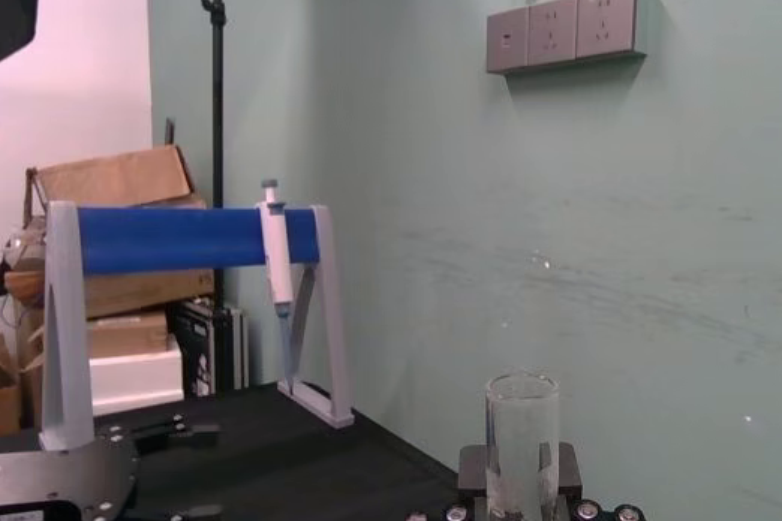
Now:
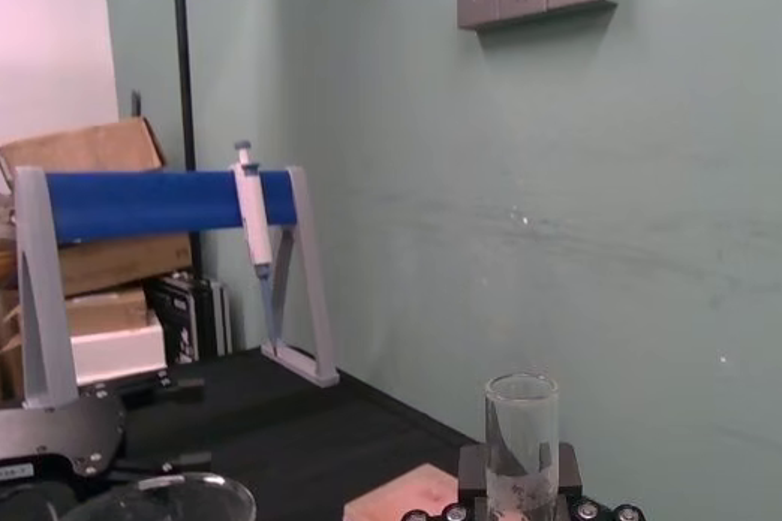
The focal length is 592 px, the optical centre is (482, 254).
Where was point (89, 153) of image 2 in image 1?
[121, 179]
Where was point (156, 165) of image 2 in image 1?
[185, 192]
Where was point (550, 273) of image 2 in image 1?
[571, 319]
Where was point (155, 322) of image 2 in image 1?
[174, 347]
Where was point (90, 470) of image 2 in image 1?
[99, 520]
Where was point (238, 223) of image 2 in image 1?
[261, 261]
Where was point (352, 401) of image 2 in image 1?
[366, 445]
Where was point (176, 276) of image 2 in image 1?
[197, 301]
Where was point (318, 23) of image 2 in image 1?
[349, 61]
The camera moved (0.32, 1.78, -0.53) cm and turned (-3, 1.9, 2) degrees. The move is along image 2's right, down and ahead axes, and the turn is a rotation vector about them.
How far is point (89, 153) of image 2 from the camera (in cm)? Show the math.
Same point in image 1: (121, 179)
Lens distortion: small
Corrected for the turn = (121, 179) rotated by (3, -1.9, -2) degrees = (88, 159)
Parallax in y = 159 - 153 = 6 px, too small to triangulate
Estimated depth ~ 162.9 cm
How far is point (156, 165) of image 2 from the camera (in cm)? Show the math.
Same point in image 1: (185, 192)
Lens distortion: small
Corrected for the turn = (185, 192) rotated by (3, -1.9, -2) degrees = (155, 170)
Parallax in y = 170 - 165 = 5 px, too small to triangulate
Estimated depth ~ 171.5 cm
